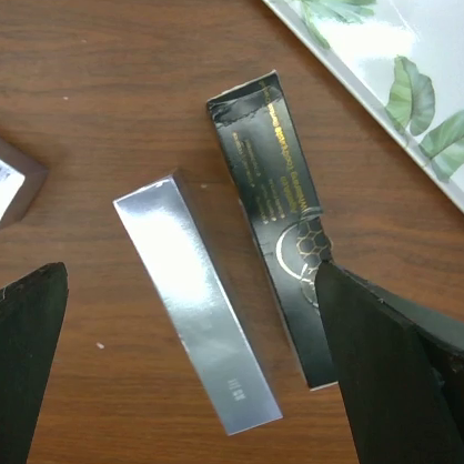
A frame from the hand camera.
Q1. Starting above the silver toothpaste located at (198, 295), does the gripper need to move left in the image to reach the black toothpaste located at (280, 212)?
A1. no

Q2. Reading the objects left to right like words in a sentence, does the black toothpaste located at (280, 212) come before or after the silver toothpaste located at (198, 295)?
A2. after

